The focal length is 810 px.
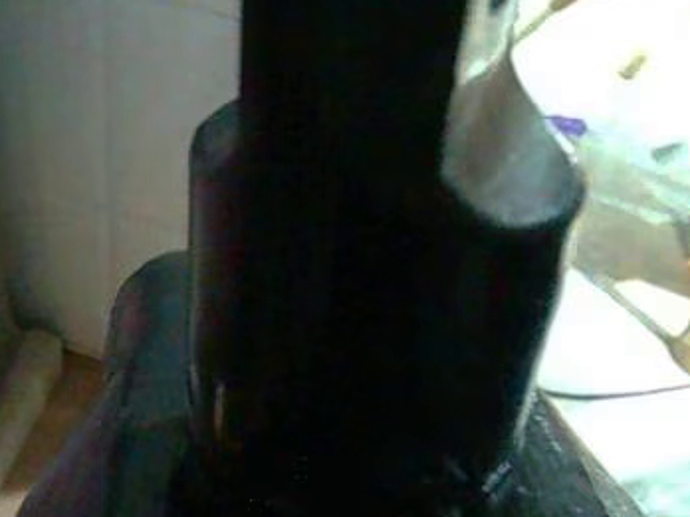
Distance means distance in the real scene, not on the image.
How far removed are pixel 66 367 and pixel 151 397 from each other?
0.898m

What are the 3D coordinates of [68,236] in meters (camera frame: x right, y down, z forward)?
(-0.278, -0.022, 0.797)

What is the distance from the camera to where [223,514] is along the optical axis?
60mm

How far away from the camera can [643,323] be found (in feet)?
3.773

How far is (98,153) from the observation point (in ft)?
2.368

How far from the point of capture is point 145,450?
60 millimetres

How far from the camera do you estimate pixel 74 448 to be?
0.063 metres

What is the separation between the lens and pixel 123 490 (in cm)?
5.7

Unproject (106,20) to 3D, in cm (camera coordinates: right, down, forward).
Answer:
(-18.7, -18.7, 62.8)

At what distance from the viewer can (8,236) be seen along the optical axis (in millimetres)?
813

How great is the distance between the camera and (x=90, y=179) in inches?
29.28

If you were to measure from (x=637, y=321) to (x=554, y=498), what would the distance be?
45.45 inches

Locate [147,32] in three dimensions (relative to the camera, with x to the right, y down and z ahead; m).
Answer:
(-0.153, -0.176, 0.626)

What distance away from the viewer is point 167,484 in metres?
0.059
